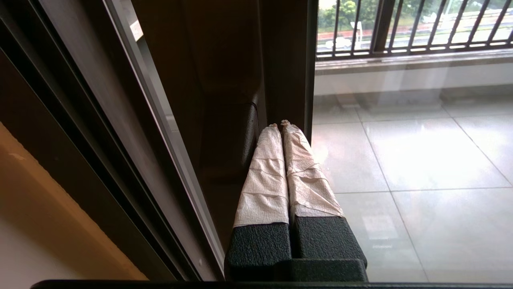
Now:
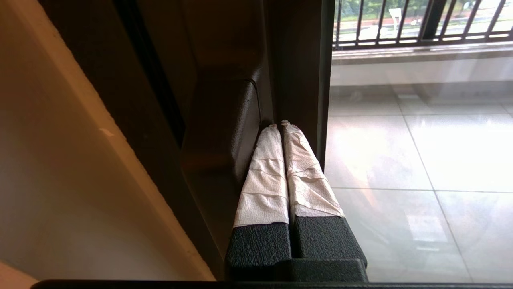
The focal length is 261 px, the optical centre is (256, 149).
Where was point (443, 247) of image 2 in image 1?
[397, 244]
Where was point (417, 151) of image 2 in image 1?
[373, 155]
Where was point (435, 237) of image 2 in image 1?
[389, 235]
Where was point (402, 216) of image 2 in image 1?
[361, 217]
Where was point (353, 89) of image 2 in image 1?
[315, 98]
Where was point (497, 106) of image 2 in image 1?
[440, 111]
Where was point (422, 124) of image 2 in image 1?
[378, 129]
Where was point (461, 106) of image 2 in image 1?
[411, 111]
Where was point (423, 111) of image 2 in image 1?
[379, 118]
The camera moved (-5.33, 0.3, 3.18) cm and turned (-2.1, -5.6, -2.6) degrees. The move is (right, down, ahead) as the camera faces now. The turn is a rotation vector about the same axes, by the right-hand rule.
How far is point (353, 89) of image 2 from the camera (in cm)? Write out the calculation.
Same point in image 1: (315, 98)
Lens distortion: small
Without the rotation = (315, 98) rotated by (2.1, 5.6, 2.6) degrees = (346, 90)
Shift in x = 346 - 353 = -7 px, too small to triangulate
Estimated depth ~ 196.1 cm
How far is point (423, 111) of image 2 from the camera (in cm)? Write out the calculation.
Same point in image 1: (379, 118)
Lens distortion: small
Without the rotation = (379, 118) rotated by (2.1, 5.6, 2.6) degrees = (414, 113)
Shift in x = 414 - 423 = -9 px, too small to triangulate
Estimated depth ~ 173.0 cm
